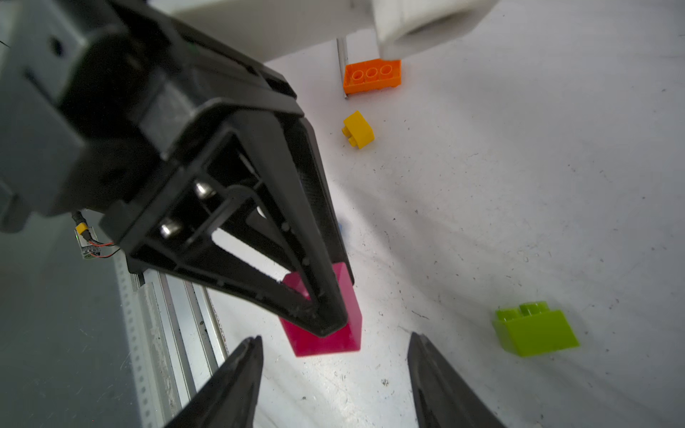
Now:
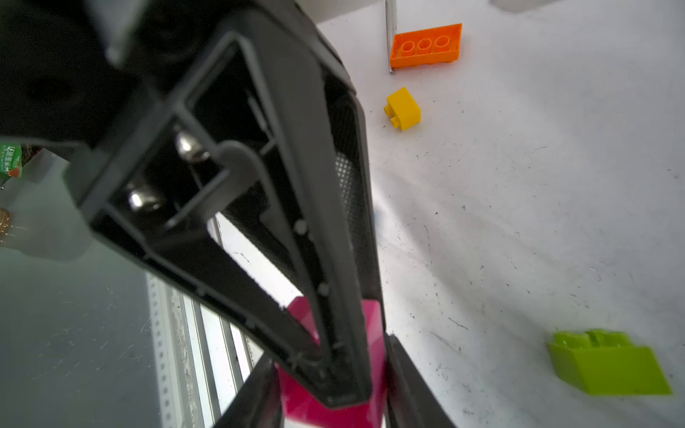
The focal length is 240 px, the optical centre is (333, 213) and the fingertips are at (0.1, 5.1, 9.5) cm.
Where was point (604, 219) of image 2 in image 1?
[526, 210]
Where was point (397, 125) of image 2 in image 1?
[354, 144]
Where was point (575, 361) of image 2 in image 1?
[509, 330]
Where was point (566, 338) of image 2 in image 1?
[504, 313]
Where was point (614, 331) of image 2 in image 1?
[538, 301]
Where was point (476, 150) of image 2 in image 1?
[422, 160]
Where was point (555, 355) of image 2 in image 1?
[498, 329]
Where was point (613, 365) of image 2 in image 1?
[536, 329]
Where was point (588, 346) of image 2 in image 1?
[518, 316]
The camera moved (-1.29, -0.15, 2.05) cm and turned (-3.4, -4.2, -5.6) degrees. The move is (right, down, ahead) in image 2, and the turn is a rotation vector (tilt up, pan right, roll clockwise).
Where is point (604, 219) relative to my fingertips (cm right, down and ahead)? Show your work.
Match in image 1: (526, 210)
Lens distortion: small
With the camera's turn undone = (526, 210) rotated by (3.4, 4.2, 5.6) degrees = (557, 216)
Shift in x = 557 - 604 = -47 px
Pixels from centre = 557 - 333 = 224 px
Depth = (focal length * move right - pixels from centre * move ahead) / shift = (240 * (-1.29) - 224 * 2.05) / (-47) = (-309.6 - 459.2) / (-47) = -768.8 / (-47) = 16.4 cm
Right of the camera = (x - centre x) * depth / focal length = (604 - 333) * 16.4 / 240 = 18.5 cm
Down from the camera = (y - centre y) * depth / focal length = (219 - 213) * 16.4 / 240 = 0.4 cm
Offset = (right, down, depth) - fingertips = (18.5, 0.4, 16.4) - (0.1, 5.1, 9.5) = (18.4, -4.7, 6.9) cm
Between the fingers? no
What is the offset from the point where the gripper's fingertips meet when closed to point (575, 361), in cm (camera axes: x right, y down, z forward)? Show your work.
Match in image 1: (509, 330)
Lens distortion: small
With the camera's turn undone = (509, 330) rotated by (3.4, 4.2, 5.6) degrees = (519, 337)
Shift in x = 519 - 575 = -56 px
Pixels from centre = 519 - 333 = 186 px
Depth = (focal length * move right - pixels from centre * move ahead) / shift = (240 * (-1.29) - 186 * 2.05) / (-56) = (-309.6 - 381.3) / (-56) = -690.9 / (-56) = 12.3 cm
Right of the camera: about 12.5 cm
Down from the camera: about 7.1 cm
Offset = (right, down, depth) - fingertips = (12.5, 7.1, 12.3) - (0.1, 5.1, 9.5) = (12.4, 2.0, 2.8) cm
Between the fingers? no
